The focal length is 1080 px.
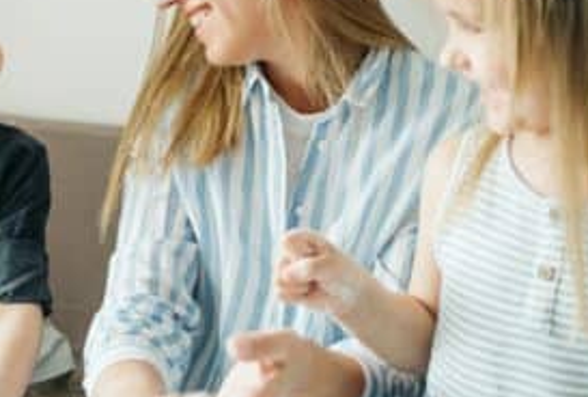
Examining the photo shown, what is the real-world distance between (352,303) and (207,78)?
15.9 inches

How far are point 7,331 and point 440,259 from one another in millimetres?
519

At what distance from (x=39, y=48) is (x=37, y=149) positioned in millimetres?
895

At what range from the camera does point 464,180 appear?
1049 millimetres

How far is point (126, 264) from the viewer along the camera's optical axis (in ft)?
4.18

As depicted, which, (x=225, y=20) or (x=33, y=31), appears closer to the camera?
(x=225, y=20)

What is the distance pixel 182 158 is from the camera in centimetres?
127

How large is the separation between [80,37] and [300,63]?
3.29ft

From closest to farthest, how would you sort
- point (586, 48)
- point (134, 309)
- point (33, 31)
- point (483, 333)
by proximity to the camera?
point (586, 48), point (483, 333), point (134, 309), point (33, 31)

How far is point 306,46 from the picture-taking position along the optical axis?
1.23m

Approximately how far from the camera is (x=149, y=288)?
4.07 feet

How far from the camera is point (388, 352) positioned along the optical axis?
1071 mm

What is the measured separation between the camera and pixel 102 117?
7.12 feet

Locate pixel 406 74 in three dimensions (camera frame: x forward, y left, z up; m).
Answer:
(1.24, -0.13, 0.14)

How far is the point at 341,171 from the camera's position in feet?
4.07

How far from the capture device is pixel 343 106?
1.23m

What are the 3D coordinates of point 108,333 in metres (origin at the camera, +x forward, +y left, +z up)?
(1.18, 0.20, -0.15)

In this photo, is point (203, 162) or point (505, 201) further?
point (203, 162)

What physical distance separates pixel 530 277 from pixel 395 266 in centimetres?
22

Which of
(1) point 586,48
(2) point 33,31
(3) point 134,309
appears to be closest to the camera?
(1) point 586,48

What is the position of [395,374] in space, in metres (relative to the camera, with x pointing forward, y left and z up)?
(1.09, -0.10, -0.17)

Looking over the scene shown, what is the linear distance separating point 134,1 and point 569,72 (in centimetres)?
132

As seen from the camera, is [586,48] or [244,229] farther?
[244,229]
